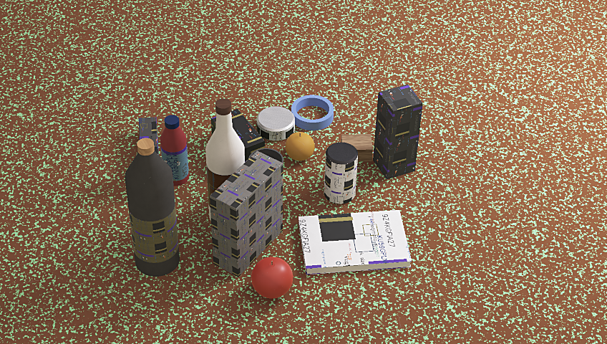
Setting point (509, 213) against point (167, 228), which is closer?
point (167, 228)

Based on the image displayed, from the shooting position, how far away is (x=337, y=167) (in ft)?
7.677

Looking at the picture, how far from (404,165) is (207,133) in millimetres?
448

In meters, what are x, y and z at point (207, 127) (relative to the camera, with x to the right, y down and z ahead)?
(-0.214, -0.098, 2.583)

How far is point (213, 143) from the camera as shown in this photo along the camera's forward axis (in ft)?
7.310

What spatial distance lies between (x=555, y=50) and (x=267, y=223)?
954 millimetres

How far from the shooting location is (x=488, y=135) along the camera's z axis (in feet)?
8.473

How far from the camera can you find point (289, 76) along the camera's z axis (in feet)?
8.928

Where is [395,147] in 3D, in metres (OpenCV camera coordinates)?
(0.192, -0.052, 2.414)

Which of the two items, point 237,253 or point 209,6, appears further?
point 209,6

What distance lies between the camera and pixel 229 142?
222.0 centimetres

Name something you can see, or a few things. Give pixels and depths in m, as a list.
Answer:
- can (275, 123): 2.545 m

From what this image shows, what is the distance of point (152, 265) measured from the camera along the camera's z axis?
88.19 inches

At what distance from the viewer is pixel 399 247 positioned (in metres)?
2.304

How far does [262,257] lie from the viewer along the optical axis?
7.557 feet

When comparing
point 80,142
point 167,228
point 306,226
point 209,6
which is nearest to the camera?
point 167,228

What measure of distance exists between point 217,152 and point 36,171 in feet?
1.557

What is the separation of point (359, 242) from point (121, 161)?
1.850 ft
